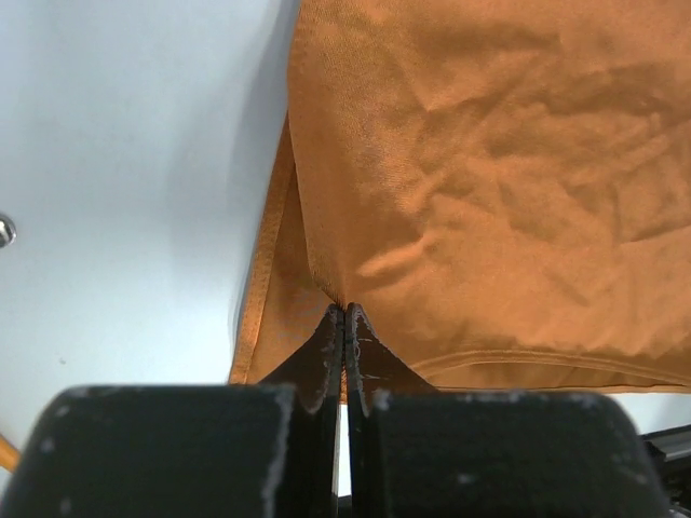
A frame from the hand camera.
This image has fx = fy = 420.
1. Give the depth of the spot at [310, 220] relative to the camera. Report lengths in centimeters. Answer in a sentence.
The range from the camera to the spot at [310, 220] is 16.2cm.
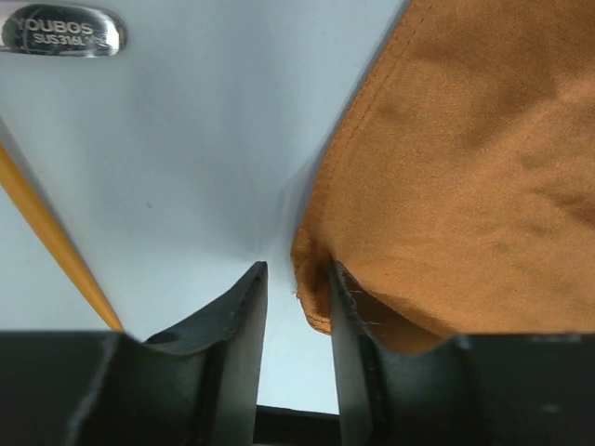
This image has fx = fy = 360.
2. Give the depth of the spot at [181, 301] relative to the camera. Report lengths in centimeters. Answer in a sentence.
The range from the camera to the spot at [181, 301] is 16.8cm.
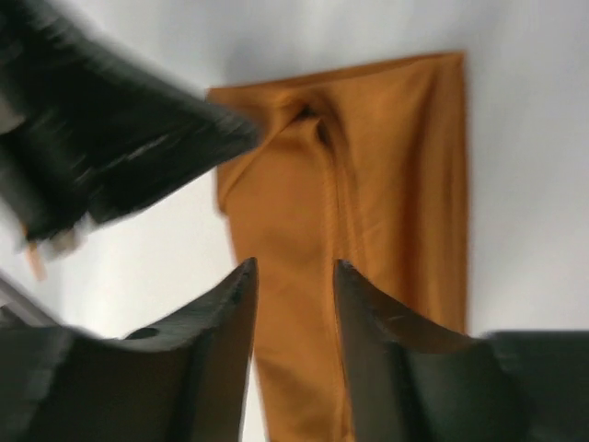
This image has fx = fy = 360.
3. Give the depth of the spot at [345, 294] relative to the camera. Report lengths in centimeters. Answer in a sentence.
The range from the camera to the spot at [345, 294] is 11.4cm.
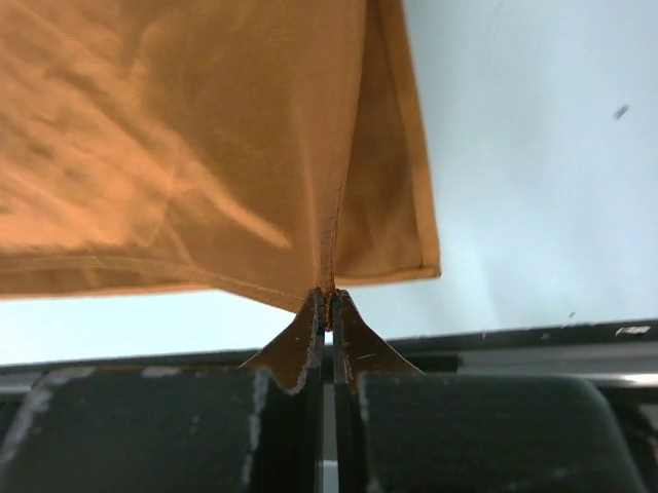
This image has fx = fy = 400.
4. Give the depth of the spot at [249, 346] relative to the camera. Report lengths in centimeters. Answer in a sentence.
The range from the camera to the spot at [249, 346] is 30.0cm.
